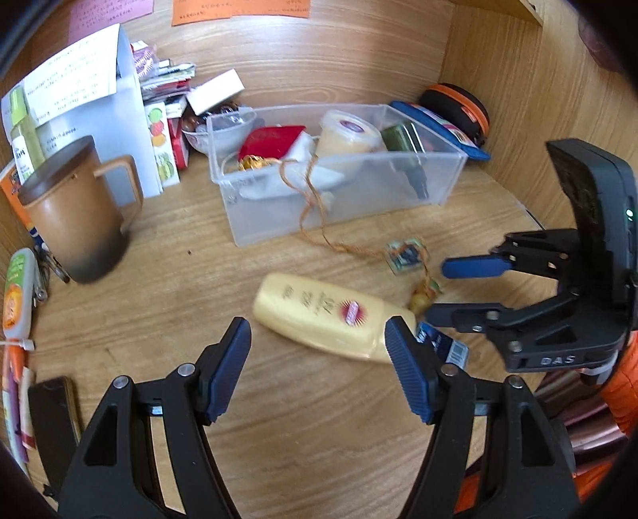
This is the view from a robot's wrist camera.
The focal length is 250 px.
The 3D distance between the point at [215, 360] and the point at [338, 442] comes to 94 millimeters.
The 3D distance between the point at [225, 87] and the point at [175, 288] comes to 251 millimeters.
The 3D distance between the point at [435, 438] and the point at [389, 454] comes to 98 millimeters.
